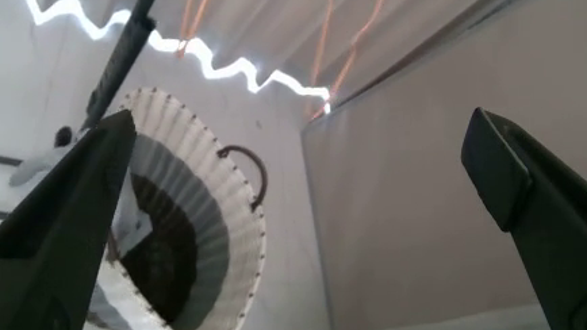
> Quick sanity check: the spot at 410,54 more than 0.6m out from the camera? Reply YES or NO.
YES
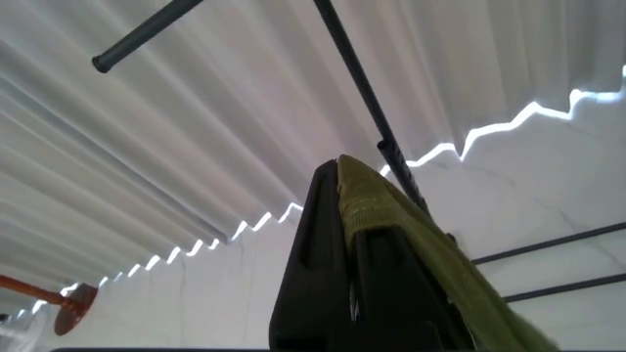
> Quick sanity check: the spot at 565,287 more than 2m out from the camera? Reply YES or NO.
NO
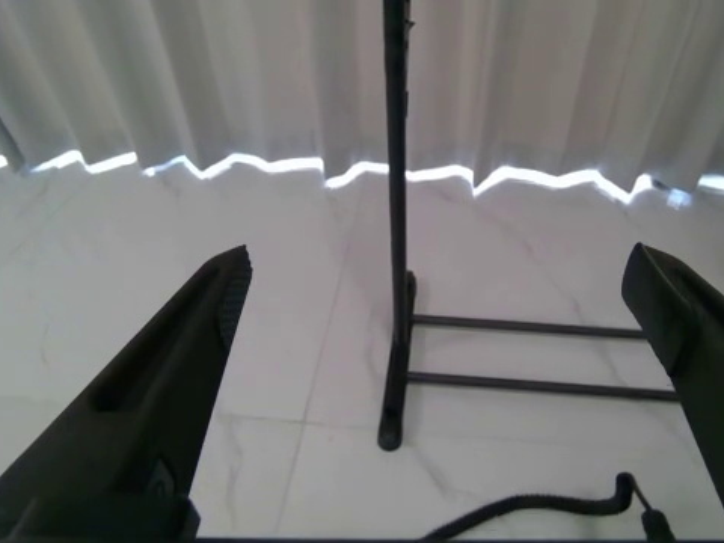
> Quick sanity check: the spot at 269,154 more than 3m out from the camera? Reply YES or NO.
NO
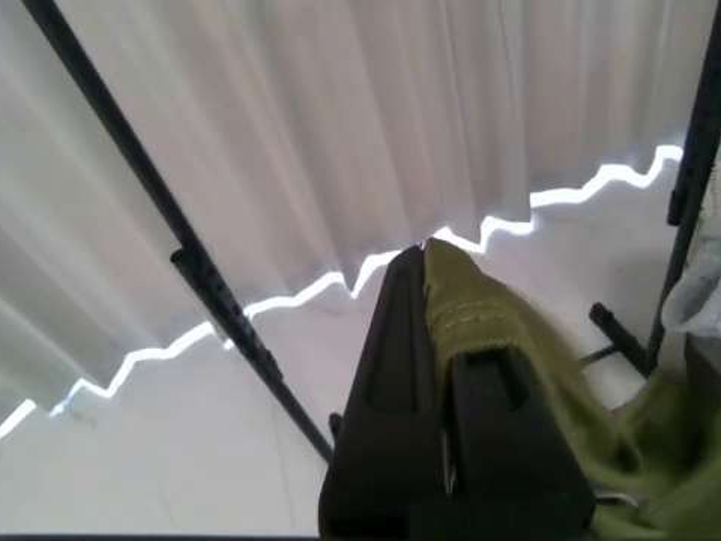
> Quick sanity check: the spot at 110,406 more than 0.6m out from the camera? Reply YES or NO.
YES
